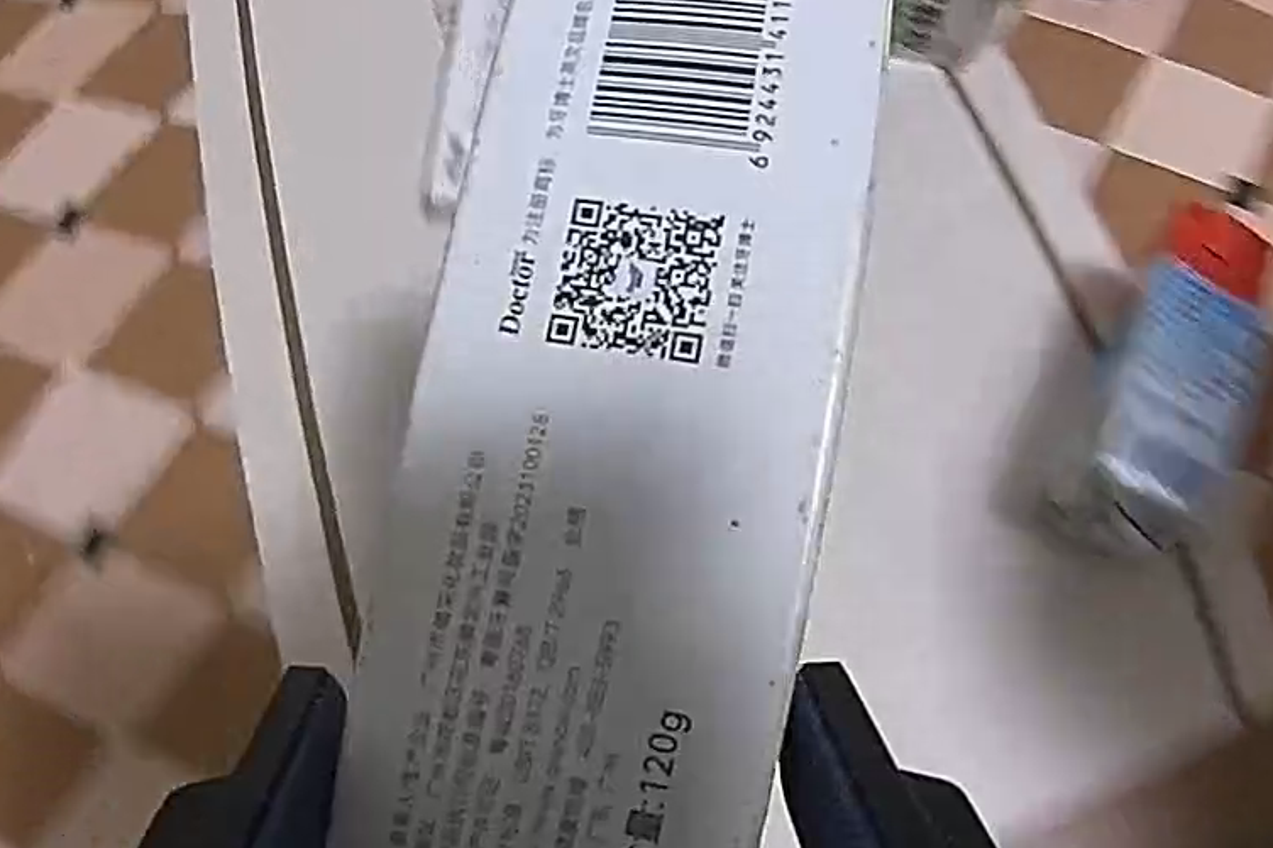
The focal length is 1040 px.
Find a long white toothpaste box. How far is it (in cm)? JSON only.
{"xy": [584, 613], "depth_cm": 11.2}
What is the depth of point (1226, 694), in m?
0.236
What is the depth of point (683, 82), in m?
0.127
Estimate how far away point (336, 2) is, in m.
0.350
